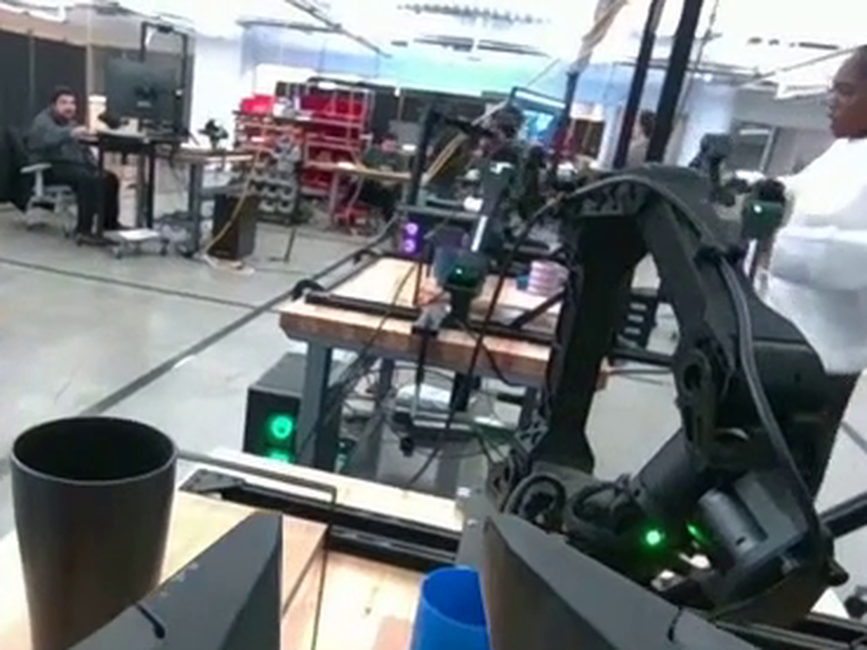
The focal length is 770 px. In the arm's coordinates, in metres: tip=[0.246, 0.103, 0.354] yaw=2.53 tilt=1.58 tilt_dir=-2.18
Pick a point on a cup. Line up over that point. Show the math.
Cup: pixel (93, 462)
Where the gripper would land: below the image
Gap right in the image ≈ -0.121 m
Gap up in the image ≈ 0.272 m
Image right, in the arm's axes = (cos(yaw), sin(yaw)) = (cos(2.53), sin(2.53)) = (-0.819, 0.574)
Image up, in the arm's axes = (-sin(yaw), cos(yaw)) = (-0.574, -0.819)
Move = gap right × image right + gap up × image up = -0.121 × (-0.819, 0.574) + 0.272 × (-0.574, -0.819) = (-0.057, -0.292) m
New position = tip + move = (0.246, 0.103) + (-0.057, -0.292) = (0.189, -0.189) m
Distance to move = √((-0.057)² + (-0.292)²) = 0.298 m
Lined up already (within 0.02 m)? 0.298 ≥ 0.02, so no
